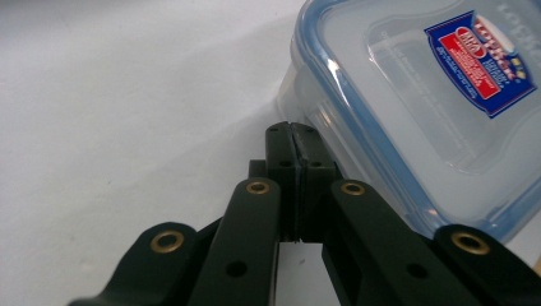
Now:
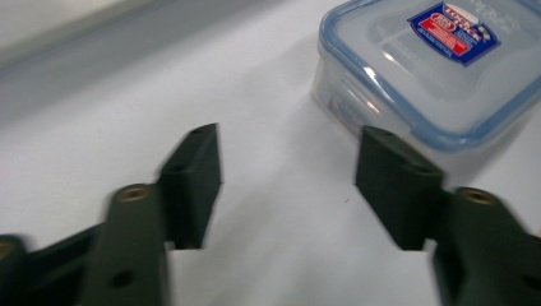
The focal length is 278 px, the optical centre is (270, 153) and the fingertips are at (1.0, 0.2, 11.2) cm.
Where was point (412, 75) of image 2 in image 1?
[420, 122]
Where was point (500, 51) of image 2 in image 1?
[535, 100]
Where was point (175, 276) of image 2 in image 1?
out of view
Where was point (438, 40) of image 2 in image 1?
[461, 69]
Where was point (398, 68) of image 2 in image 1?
[402, 106]
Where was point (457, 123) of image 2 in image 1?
[468, 206]
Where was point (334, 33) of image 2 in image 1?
[318, 32]
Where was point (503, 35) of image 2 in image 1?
[539, 75]
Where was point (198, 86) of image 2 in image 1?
[112, 64]
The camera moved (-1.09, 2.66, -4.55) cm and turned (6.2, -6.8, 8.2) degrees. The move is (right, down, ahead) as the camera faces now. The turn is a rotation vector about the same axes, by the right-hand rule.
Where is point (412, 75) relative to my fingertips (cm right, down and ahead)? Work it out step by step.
In image 1: (420, 122)
Lens distortion: small
Without the rotation = (420, 122) rotated by (-6.2, 6.8, -8.2) degrees = (459, 126)
Parallax in y = 126 - 75 = 51 px
Pixels from centre = 126 - 153 = -27 px
Depth = (focal length * move down - pixels from centre * move ahead) / parallax = (278 * 2.66 - (-27) * (-4.55)) / 51 = (739.48 - 122.85) / 51 = 616.63 / 51 = 12.1 cm
Right of the camera = (x - centre x) * depth / focal length = (412 - 270) * 12.1 / 278 = 6.2 cm
Down from the camera = (y - centre y) * depth / focal length = (75 - 153) * 12.1 / 278 = -3.4 cm
Offset = (right, down, depth) - fingertips = (6.2, -3.4, 12.1) - (1.0, 0.2, 11.2) = (5.2, -3.6, 0.9) cm
Would the fingertips close on that exact spot? no
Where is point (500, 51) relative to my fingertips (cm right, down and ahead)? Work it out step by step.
In image 1: (535, 100)
Lens distortion: small
Without the rotation = (535, 100) rotated by (-6.2, 6.8, -8.2) degrees = (589, 82)
Parallax in x = 589 - 500 = 89 px
Pixels from centre = 589 - 270 = 319 px
Depth = (focal length * move right - pixels from centre * move ahead) / parallax = (278 * (-1.09) - 319 * (-4.55)) / 89 = (-303.02 - (-1451.45)) / 89 = 1148.43 / 89 = 12.9 cm
Right of the camera = (x - centre x) * depth / focal length = (500 - 270) * 12.9 / 278 = 10.7 cm
Down from the camera = (y - centre y) * depth / focal length = (51 - 153) * 12.9 / 278 = -4.7 cm
Offset = (right, down, depth) - fingertips = (10.7, -4.7, 12.9) - (1.0, 0.2, 11.2) = (9.7, -4.9, 1.7) cm
Would the fingertips close on that exact spot? no
